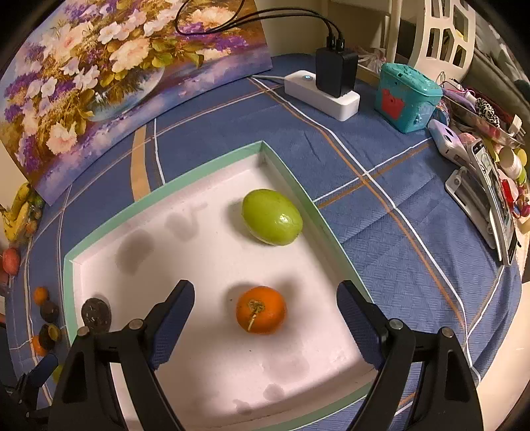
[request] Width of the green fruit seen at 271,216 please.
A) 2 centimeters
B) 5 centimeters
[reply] B
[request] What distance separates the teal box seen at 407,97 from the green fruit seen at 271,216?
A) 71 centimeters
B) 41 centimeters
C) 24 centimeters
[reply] C
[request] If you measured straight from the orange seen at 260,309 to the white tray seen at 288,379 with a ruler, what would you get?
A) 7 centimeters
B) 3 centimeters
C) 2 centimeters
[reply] A
